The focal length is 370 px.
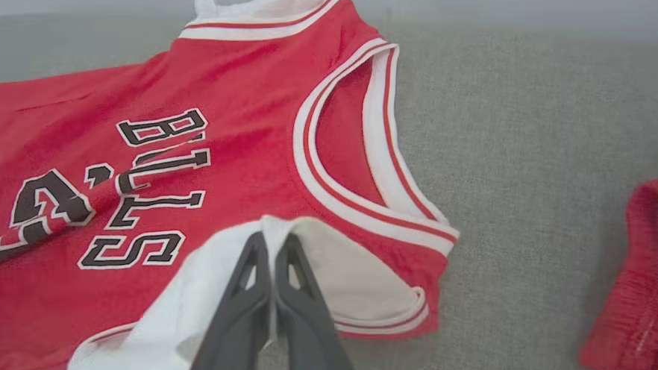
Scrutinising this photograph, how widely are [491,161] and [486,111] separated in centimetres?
3.9

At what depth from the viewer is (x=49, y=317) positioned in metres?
0.195

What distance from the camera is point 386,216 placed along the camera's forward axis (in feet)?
0.647

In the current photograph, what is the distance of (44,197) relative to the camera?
0.764 ft

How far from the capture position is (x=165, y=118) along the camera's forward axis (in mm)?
261

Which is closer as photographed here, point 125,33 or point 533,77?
point 533,77

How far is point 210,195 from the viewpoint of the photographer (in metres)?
0.219

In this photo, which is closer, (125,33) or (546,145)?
(546,145)

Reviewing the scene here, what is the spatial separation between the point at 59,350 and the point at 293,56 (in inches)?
9.51

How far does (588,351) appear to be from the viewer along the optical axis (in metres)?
0.159

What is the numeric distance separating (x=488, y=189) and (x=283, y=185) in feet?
0.376

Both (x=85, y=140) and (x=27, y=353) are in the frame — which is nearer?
(x=27, y=353)

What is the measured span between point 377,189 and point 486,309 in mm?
82

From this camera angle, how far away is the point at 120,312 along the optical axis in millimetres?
190

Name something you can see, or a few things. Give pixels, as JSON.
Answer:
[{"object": "white sleeve", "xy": [137, 353]}]

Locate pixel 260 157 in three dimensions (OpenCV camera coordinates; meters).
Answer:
(-0.044, -0.017, 0.229)

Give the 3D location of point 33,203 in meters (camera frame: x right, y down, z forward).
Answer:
(-0.208, 0.012, 0.232)

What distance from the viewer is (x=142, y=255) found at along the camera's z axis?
0.205 m
